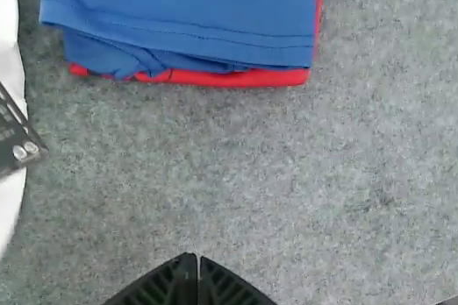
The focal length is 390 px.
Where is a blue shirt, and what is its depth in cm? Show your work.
Position in the image: (182, 18)
Opposite edges: (64, 39), (317, 39)
Size in pixels = 317 − 64 = 253 px
True size ≈ 14.5 cm
Depth = focal length × true size / size in pixels = 390 × 14.5 / 253 = 22.4 cm
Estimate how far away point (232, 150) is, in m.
0.276
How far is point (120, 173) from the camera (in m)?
0.256
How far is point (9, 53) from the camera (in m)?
0.231
